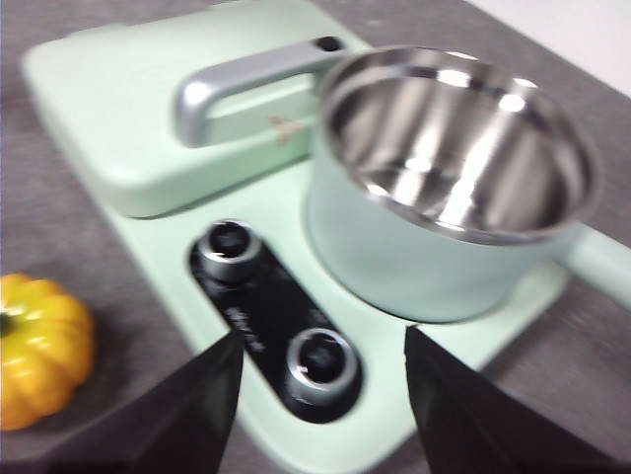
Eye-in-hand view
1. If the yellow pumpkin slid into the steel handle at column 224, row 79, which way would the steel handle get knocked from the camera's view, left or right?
right
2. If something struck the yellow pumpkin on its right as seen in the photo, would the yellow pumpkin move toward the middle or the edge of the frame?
the edge
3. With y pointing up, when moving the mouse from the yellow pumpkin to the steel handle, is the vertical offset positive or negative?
positive
